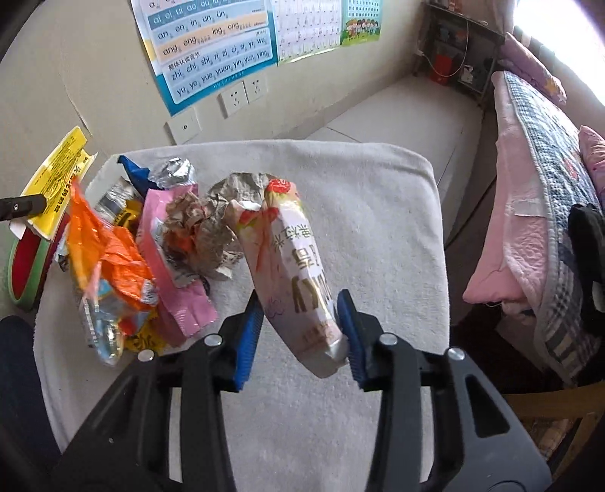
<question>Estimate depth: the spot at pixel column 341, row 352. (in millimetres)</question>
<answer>88 mm</answer>
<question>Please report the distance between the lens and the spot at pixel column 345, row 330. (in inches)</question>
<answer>3.6 in</answer>
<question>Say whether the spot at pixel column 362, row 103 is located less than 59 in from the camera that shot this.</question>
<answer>yes</answer>
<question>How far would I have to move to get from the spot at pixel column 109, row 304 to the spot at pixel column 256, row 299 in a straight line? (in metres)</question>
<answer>0.097 m</answer>
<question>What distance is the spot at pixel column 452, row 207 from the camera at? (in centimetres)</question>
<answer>78.2 cm</answer>
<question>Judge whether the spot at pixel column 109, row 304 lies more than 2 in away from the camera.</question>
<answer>yes</answer>
